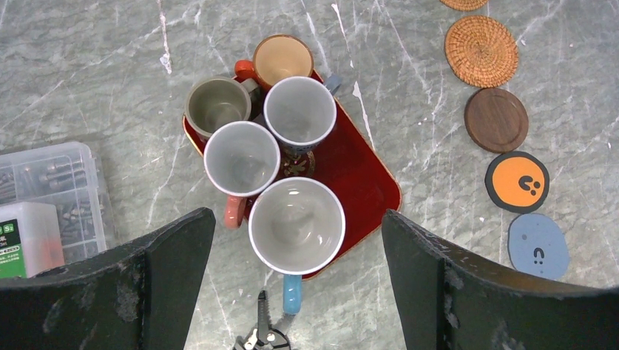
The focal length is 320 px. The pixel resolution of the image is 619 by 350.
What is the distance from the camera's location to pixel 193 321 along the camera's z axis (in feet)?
1.132

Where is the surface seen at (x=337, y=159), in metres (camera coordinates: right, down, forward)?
(0.034, -0.018, 0.391)

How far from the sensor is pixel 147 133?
37.0cm

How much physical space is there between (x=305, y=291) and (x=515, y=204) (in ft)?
0.953

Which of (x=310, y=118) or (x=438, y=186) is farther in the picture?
(x=438, y=186)

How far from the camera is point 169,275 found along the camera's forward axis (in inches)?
4.05

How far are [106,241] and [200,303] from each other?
117 millimetres

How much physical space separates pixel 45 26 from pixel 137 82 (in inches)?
4.97

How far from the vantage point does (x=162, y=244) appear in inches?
3.88

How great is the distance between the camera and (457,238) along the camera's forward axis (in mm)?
397

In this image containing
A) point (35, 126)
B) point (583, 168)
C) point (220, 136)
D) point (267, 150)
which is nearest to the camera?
point (220, 136)

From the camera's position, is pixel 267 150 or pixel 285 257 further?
pixel 267 150

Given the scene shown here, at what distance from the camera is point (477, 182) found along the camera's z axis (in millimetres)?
412

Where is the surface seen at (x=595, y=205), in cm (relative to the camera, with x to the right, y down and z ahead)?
(38.7, 4.2, 42.7)

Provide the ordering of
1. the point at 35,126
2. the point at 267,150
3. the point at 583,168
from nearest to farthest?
the point at 267,150 → the point at 35,126 → the point at 583,168

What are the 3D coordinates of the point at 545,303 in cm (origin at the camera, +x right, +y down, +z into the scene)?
(3.5, 1.9, 4.6)

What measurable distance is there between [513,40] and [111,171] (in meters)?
0.552

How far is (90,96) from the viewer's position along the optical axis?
36.9cm

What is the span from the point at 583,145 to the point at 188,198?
53.0cm

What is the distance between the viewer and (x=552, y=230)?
0.412 metres

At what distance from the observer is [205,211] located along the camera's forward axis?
0.140 metres

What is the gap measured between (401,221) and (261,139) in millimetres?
214

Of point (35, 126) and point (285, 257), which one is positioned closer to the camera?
point (285, 257)
